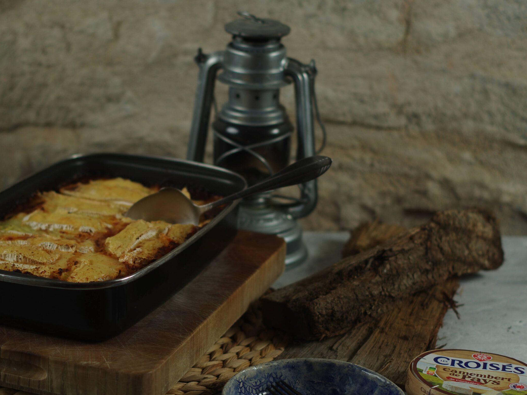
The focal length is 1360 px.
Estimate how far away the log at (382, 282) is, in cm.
147.2
